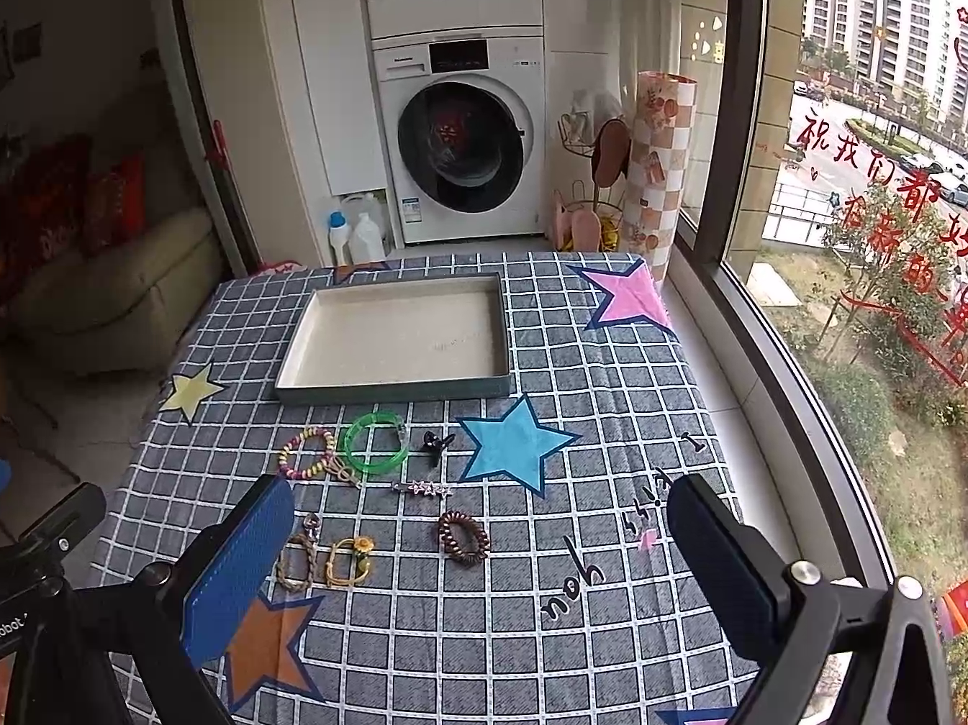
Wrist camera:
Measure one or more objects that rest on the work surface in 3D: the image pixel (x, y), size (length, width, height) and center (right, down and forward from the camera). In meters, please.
brown coiled hair tie: [478, 552], [0.054, 0.038, 0.017], [-0.020, 0.166, 0.397] m
shallow rectangular tray: [445, 337], [0.305, 0.228, 0.035], [-0.122, -0.037, 0.588] m

